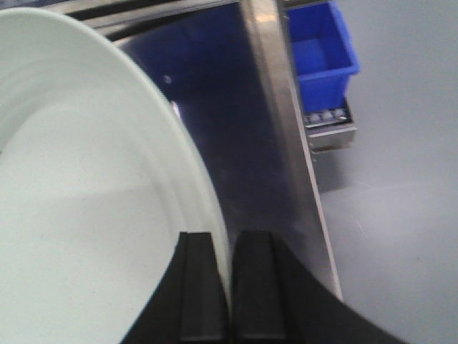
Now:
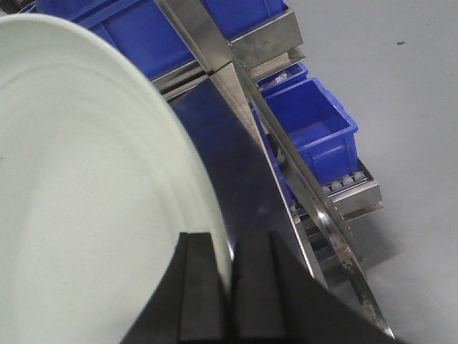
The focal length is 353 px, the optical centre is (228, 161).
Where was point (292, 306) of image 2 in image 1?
on the gripper
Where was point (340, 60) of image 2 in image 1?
out of view
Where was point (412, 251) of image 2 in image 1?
[359, 186]
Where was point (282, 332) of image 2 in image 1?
on the gripper
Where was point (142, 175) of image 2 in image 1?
moved
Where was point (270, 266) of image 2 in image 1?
on the gripper
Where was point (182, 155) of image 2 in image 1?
moved
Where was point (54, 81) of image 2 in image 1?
hidden
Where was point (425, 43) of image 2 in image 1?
out of view
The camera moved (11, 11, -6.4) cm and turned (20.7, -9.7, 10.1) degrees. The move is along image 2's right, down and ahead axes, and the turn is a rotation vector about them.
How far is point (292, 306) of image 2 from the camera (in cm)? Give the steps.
Match in image 1: it moves with the camera, so can't triangulate
Depth by eye ≈ 7.5 cm
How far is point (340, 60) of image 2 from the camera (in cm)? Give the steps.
Match in image 1: out of view, so can't triangulate
Depth by eye ≈ 182.8 cm
